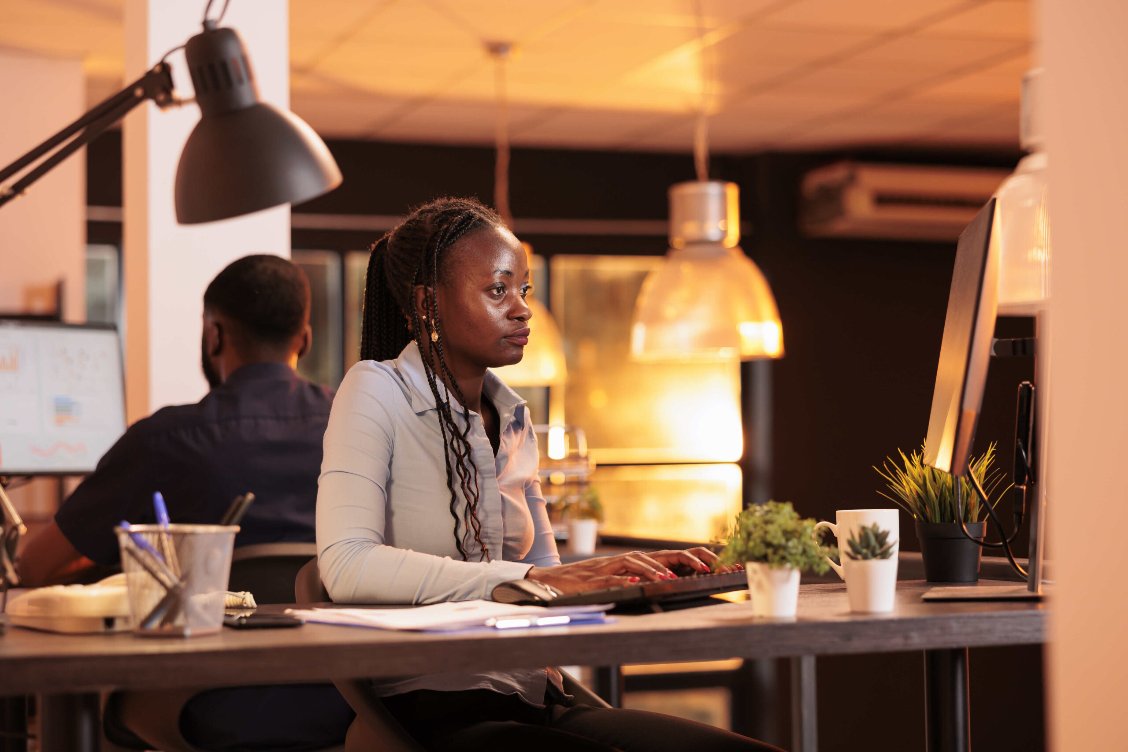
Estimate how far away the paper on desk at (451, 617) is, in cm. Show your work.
Edges: (297, 617), (609, 609)
True size across the line of sight ≈ 32.1 cm
Apparent size = √((609 - 297)² + (617 - 609)²) = 312 px
Focal length ≈ 2550 px
Distance = focal length · true size / apparent size = 2550 · 32.1 / 312 = 262.4 cm
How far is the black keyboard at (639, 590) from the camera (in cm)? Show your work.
Edges: (549, 605), (747, 579)
True size across the line of sight ≈ 21.5 cm
Apparent size = √((747 - 549)² + (605 - 579)²) = 200 px
Distance = focal length · true size / apparent size = 2550 · 21.5 / 200 = 274.1 cm
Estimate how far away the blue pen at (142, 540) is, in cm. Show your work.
Edges: (120, 522), (165, 564)
True size across the line of sight ≈ 6.1 cm
Apparent size = √((165 - 120)² + (564 - 522)²) = 62 px
Distance = focal length · true size / apparent size = 2550 · 6.1 / 62 = 250.9 cm
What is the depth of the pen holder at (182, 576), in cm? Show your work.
Edges: (115, 529), (239, 529)
True size across the line of sight ≈ 12.2 cm
Apparent size = 239 - 115 = 124 px
Distance = focal length · true size / apparent size = 2550 · 12.2 / 124 = 250.9 cm
